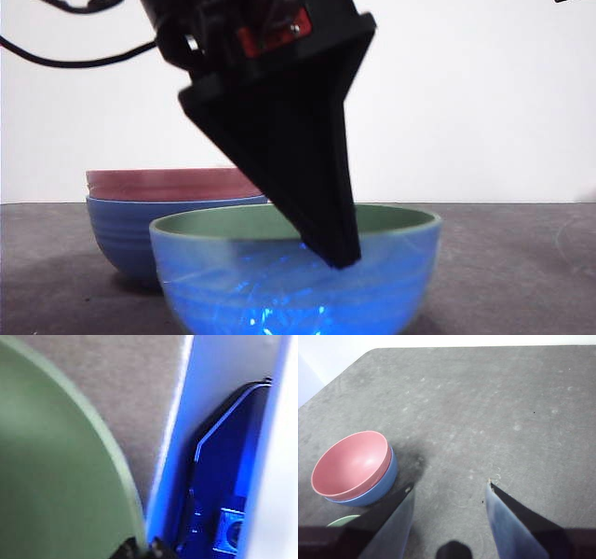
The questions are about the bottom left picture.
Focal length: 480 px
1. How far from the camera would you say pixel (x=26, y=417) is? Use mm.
The camera is 166mm from pixel (x=26, y=417).
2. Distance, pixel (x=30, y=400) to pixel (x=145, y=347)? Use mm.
roughly 71mm
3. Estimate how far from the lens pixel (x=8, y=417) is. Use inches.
Around 6.6in.
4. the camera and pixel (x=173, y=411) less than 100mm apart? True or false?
false
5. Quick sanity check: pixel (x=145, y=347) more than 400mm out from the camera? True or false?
false
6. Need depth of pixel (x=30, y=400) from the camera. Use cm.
Approximately 16.4cm.
